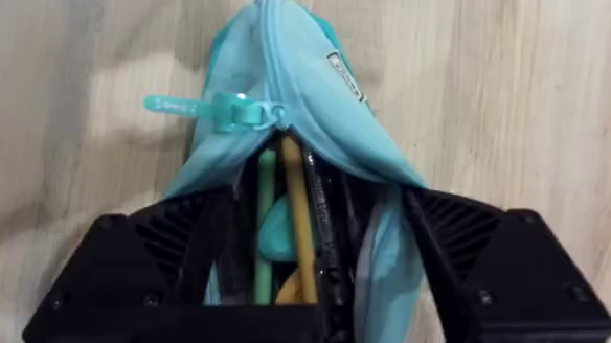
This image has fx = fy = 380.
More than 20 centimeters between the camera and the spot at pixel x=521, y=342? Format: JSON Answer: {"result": false}
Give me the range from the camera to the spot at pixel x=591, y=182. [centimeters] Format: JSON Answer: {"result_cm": 27.9}
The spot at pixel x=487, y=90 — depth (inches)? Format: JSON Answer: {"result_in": 10.6}
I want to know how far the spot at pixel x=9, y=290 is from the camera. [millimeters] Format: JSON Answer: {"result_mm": 236}
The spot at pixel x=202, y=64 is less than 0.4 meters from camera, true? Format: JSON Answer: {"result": true}
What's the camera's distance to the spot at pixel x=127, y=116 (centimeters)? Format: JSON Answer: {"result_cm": 24.2}
